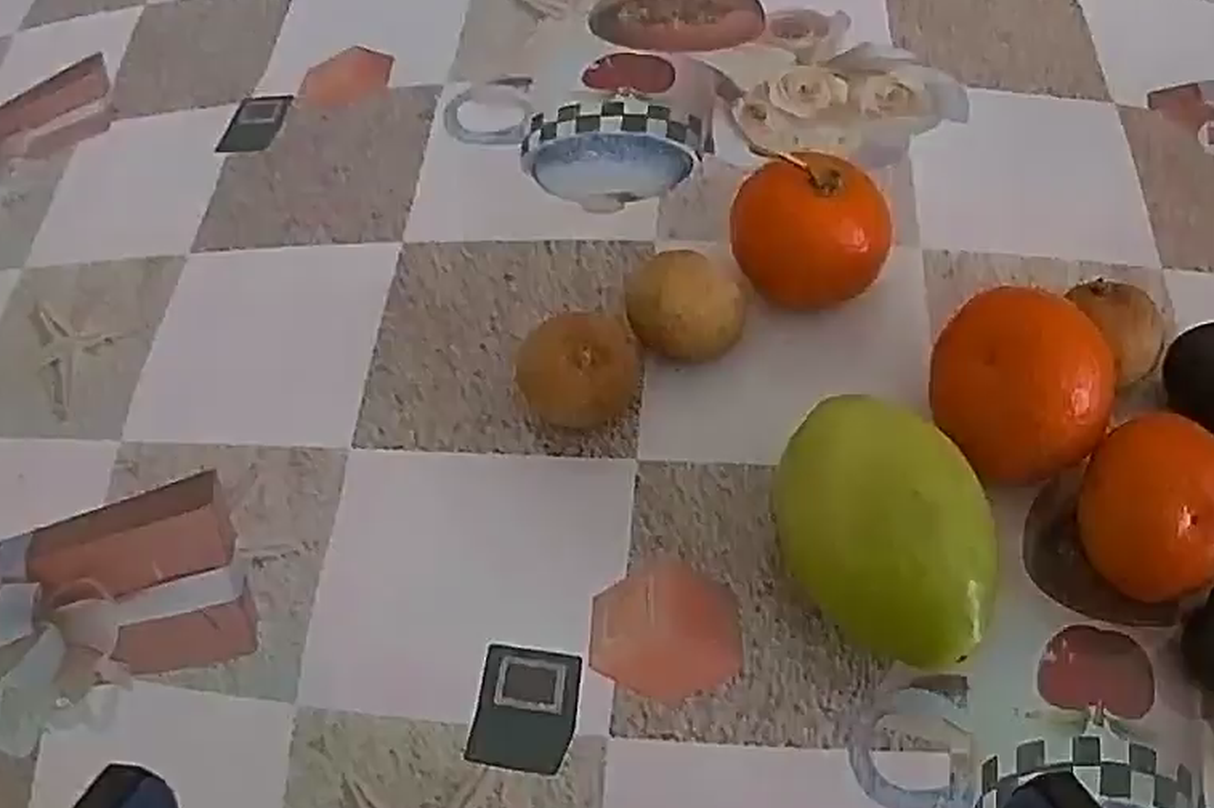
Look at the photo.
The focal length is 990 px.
Which is the more compact object in reality, the green fruit seen at (x=887, y=539) or the small round brown fruit seen at (x=576, y=364)?
Options: the small round brown fruit | the green fruit

the small round brown fruit

Is the green fruit seen at (x=887, y=539) sitting left or right of the small round brown fruit seen at (x=576, y=364) in the photo?
Options: right | left

right

Which vertical direction in the frame gets the green fruit seen at (x=887, y=539) over to the small round brown fruit seen at (x=576, y=364)?
Options: up | down

up

